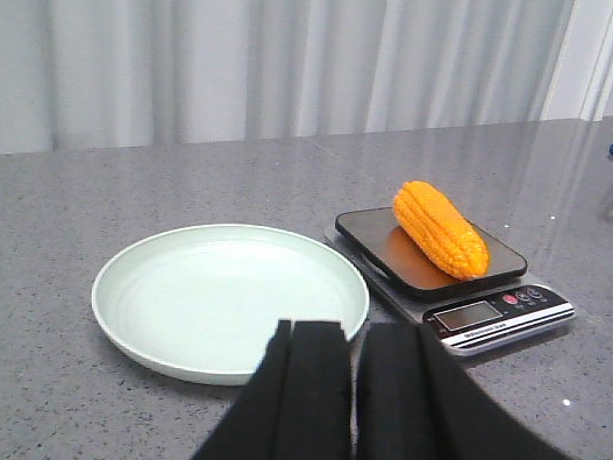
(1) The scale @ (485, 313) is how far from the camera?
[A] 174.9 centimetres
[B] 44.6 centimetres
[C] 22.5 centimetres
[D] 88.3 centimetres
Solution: B
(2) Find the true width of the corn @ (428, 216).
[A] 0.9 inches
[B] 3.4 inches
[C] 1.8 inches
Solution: C
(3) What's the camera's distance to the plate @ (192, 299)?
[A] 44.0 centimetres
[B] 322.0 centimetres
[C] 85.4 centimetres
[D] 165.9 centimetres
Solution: A
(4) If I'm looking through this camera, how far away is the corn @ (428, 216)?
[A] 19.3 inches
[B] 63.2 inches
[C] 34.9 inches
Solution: A
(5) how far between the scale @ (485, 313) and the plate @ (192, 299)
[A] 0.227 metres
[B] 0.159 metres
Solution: A
